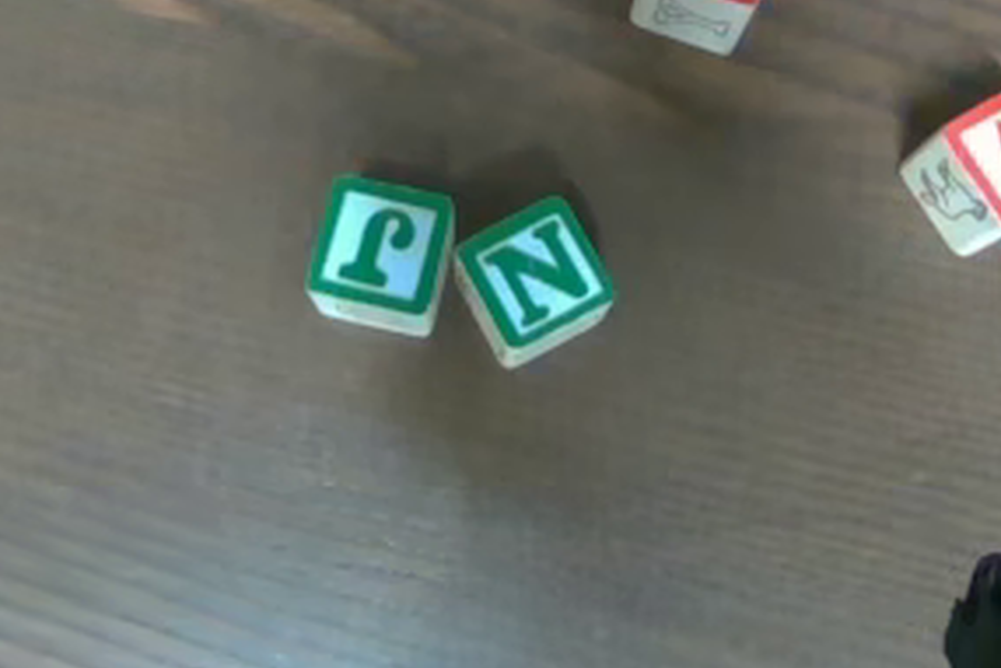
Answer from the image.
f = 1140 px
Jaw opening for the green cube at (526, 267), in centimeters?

3.1 centimeters

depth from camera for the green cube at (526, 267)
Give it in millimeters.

268 millimeters

